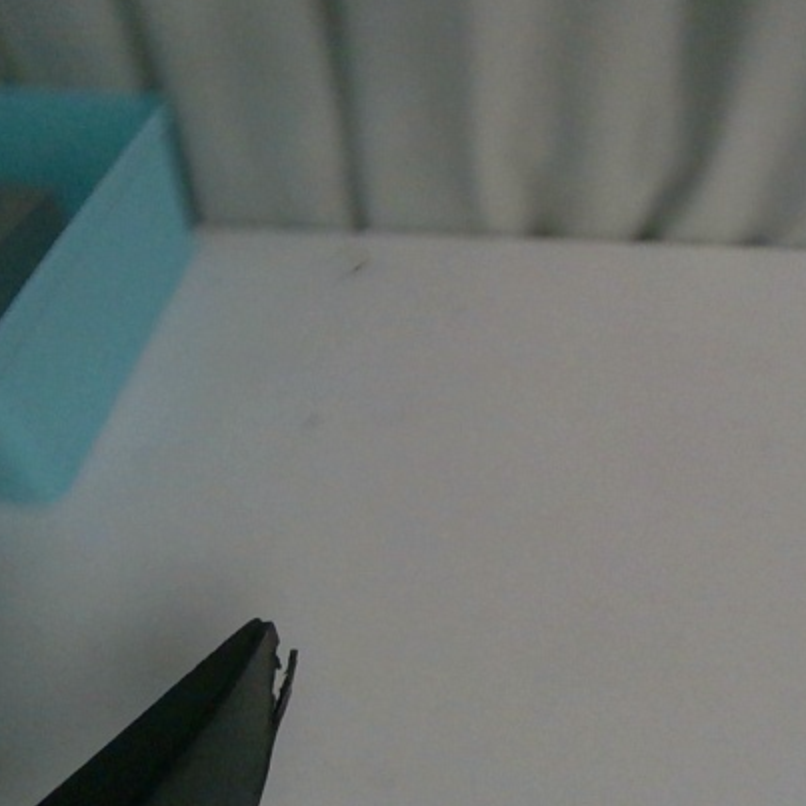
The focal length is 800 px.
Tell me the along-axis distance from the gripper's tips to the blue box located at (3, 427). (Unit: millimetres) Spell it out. Two hundred thirty-five millimetres.
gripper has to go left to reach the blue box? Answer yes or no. Yes.
